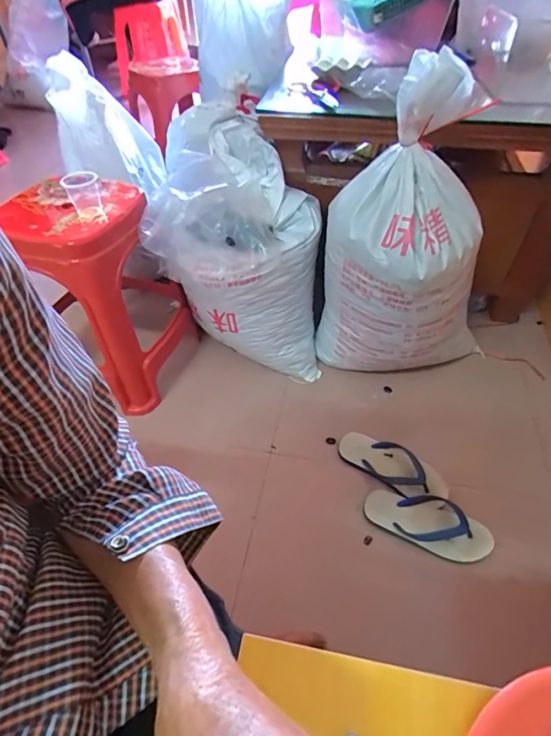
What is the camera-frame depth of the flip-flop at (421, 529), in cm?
83.6
